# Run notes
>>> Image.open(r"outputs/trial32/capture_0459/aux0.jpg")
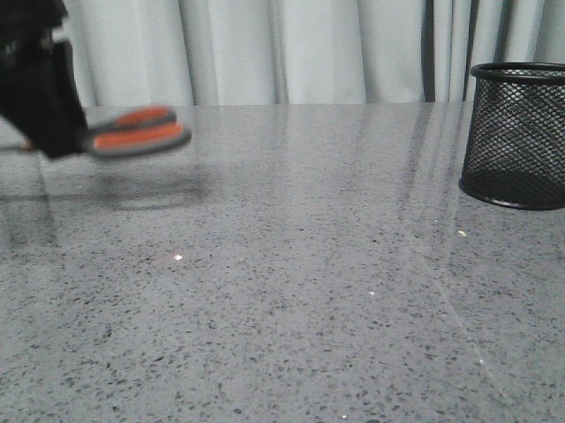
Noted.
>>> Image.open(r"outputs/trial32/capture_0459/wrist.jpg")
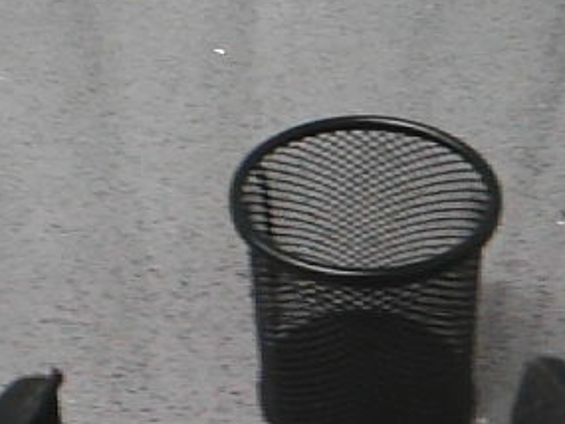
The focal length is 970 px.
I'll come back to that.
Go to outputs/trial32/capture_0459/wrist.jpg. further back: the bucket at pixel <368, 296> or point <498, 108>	point <498, 108>
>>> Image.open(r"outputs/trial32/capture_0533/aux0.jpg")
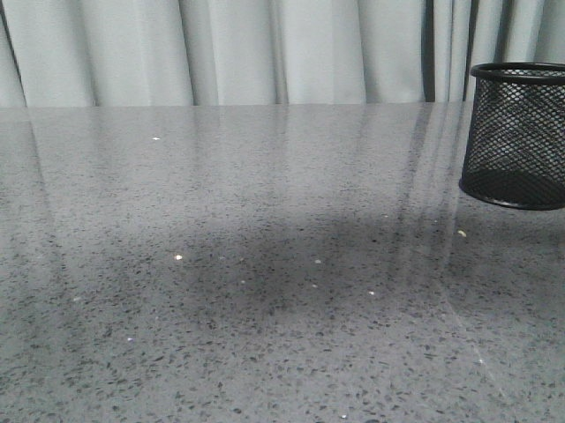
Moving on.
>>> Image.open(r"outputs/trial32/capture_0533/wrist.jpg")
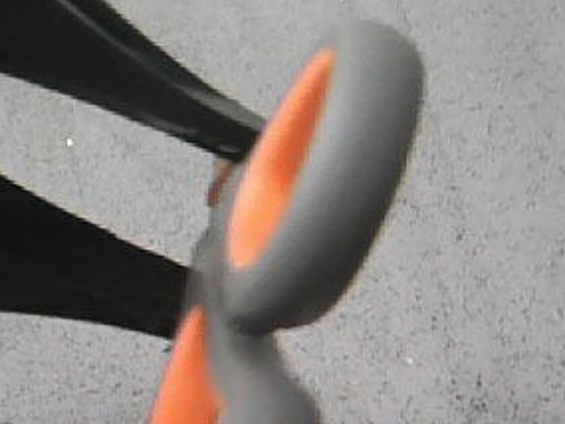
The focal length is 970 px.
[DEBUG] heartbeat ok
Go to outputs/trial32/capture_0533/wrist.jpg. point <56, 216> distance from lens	18.7 centimeters
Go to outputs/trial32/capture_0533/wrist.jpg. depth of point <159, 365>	48.6 centimeters
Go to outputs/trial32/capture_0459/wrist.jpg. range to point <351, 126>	35.3 centimeters
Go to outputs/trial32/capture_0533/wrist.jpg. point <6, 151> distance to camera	70.0 centimeters
